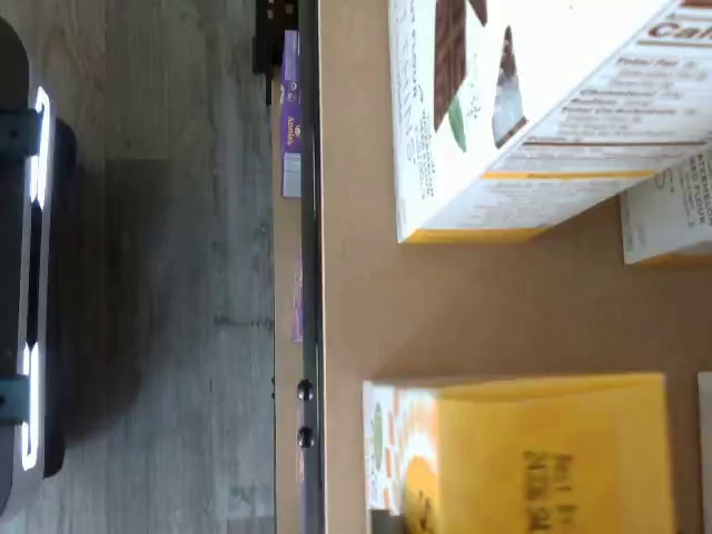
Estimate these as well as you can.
Give me the range from the camera to point (167, 36). A rough figure will do.
=> 102 cm
Can you estimate how far point (576, 369) is from point (396, 225)? A rough figure will do.
=> 9 cm
Range to point (396, 225)? A rough figure will do.
=> 26 cm
Figure out whether point (653, 350) or point (264, 136) is nearer the camera.
=> point (653, 350)
Which one is closer up, point (576, 369) or point (502, 48)?
=> point (502, 48)
Is point (629, 63) less than 6 cm from the camera? (Y/N)
=> N
I'd like to know the distance between point (167, 36) and point (502, 48). A rough figure will do.
=> 99 cm
dist point (653, 350) to point (264, 136)? A rough figure will do.
=> 83 cm
